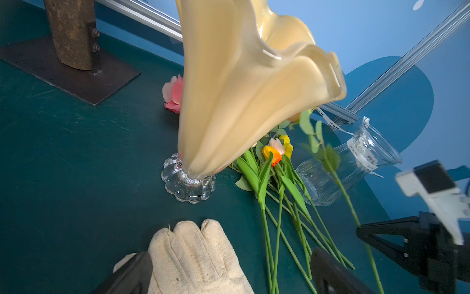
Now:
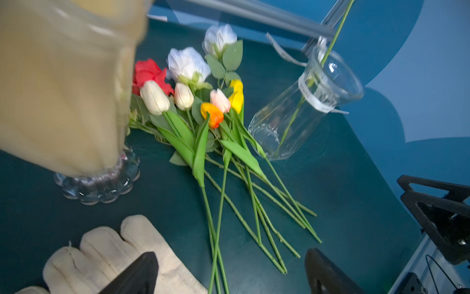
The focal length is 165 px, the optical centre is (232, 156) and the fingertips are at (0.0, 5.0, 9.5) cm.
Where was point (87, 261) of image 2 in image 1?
[179, 246]
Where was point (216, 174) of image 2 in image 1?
[269, 206]
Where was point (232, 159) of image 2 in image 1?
[284, 195]
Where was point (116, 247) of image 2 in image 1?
[199, 241]
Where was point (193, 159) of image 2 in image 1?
[260, 185]
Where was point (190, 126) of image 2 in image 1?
[255, 160]
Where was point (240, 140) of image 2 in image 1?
[292, 180]
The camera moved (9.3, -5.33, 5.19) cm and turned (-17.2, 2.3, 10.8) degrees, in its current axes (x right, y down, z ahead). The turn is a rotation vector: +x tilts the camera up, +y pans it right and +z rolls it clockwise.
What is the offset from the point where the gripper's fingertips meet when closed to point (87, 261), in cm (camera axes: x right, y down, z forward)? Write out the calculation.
In image 1: (179, 246)
Lens distortion: small
Without the rotation = (179, 246) rotated by (17.2, -2.3, -10.8) degrees = (190, 198)
Disparity in x = 190 − 87 = 103 px
Pixels from centre = 190 − 232 = -42 px
Depth = (focal length × move right − pixels from centre × move ahead) / disparity = (165 × 9.3 − (-42) × 5.19) / 103 = (1534.5 − (-217.98)) / 103 = 1752.48 / 103 = 17.0 cm
Right of the camera ≈ -15.1 cm
Down from the camera ≈ 10.2 cm
Offset = (right, down, depth) − fingertips = (-15.1, 10.2, 17.0) − (0.0, 5.0, 9.5) = (-15.1, 5.2, 7.5) cm
Between the fingers? no
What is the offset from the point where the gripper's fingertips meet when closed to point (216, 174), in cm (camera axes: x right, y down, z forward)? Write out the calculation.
In image 1: (269, 206)
Lens distortion: small
Without the rotation = (269, 206) rotated by (17.2, -2.3, -10.8) degrees = (265, 148)
Disparity in x = 265 − 216 = 49 px
Pixels from centre = 265 − 232 = 33 px
Depth = (focal length × move right − pixels from centre × move ahead) / disparity = (165 × 9.3 − 33 × 5.19) / 49 = (1534.5 − 171.27) / 49 = 1363.23 / 49 = 27.8 cm
Right of the camera ≈ -2.6 cm
Down from the camera ≈ 2.9 cm
Offset = (right, down, depth) − fingertips = (-2.6, 2.9, 27.8) − (0.0, 5.0, 9.5) = (-2.6, -2.1, 18.3) cm
Between the fingers? no
